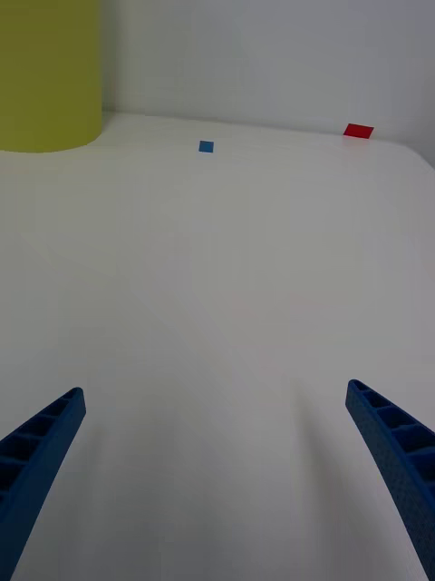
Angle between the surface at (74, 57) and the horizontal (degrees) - 84 deg
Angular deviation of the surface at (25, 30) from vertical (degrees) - 6 deg
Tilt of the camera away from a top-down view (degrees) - 48 deg
